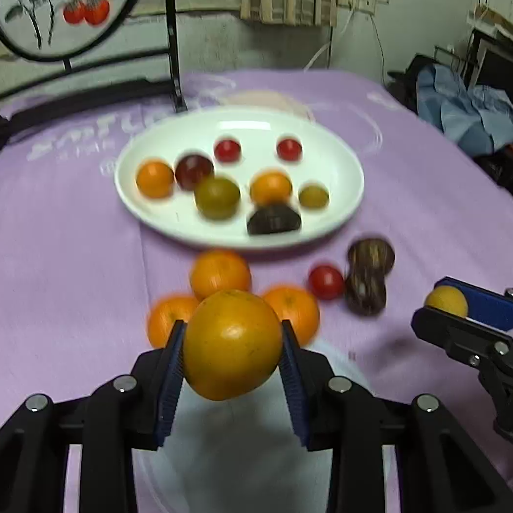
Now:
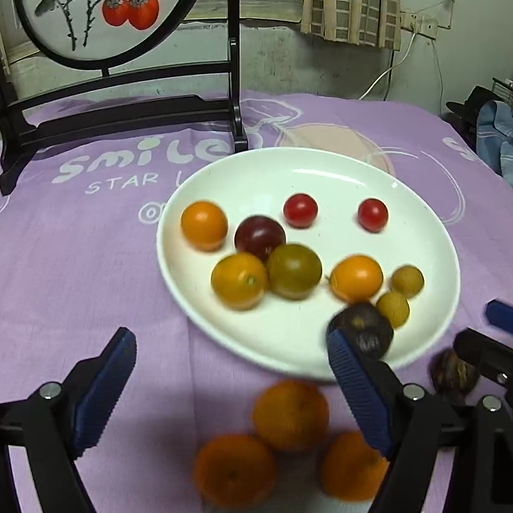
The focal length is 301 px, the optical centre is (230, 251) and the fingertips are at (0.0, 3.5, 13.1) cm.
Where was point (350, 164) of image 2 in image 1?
[269, 113]
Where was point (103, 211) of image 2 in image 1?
[72, 173]
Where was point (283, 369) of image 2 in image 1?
[209, 242]
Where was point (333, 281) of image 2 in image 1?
[252, 193]
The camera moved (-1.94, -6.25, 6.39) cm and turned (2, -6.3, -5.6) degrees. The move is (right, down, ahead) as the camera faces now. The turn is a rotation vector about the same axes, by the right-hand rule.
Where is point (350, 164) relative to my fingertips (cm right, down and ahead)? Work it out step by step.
In image 1: (269, 113)
Lens distortion: too large to triangulate
Depth by eye ≈ 30.4 cm
Right of the camera ≈ 13.3 cm
Down from the camera ≈ -9.6 cm
Offset = (right, down, depth) − fingertips = (13.3, -9.6, 30.4) − (0.0, 3.5, 13.1) = (13.3, -13.1, 17.3) cm
Would the fingertips close on that exact spot? no
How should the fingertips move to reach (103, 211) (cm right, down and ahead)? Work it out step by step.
In image 1: (72, 173)
Lens distortion: too large to triangulate
Depth by eye ≈ 28.6 cm
Right of the camera ≈ -12.9 cm
Down from the camera ≈ -4.0 cm
Offset = (right, down, depth) − fingertips = (-12.9, -4.0, 28.6) − (0.0, 3.5, 13.1) = (-12.9, -7.5, 15.5) cm
Would the fingertips close on that exact spot? no
